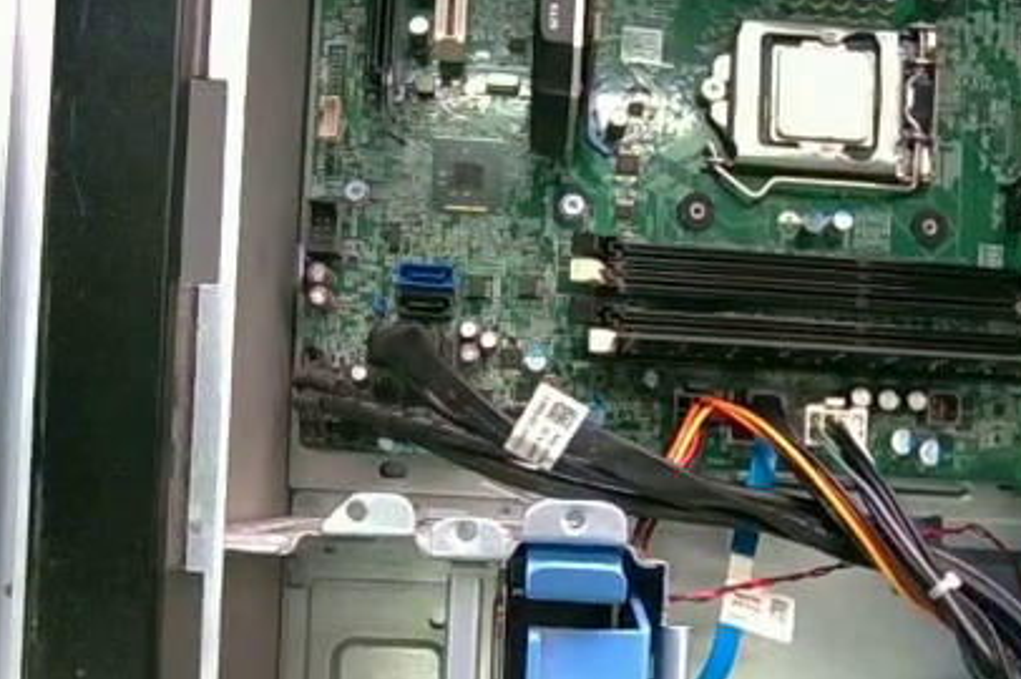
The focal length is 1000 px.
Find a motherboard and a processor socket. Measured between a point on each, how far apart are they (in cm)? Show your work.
Motherboard: at (665, 137), depth ≈ 30.9 cm
Processor socket: at (811, 101), depth ≈ 30.7 cm
Gap across the image ≈ 4.6 cm
Depth gap = 30.9 - 30.7 = 0.2 cm
Straight-line distance = √(gap across the image² + depth gap²) = √(4.6² + 0.2²) = 4.6 cm
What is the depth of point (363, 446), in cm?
30.4
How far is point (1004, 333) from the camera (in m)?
0.309
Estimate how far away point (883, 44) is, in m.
0.308
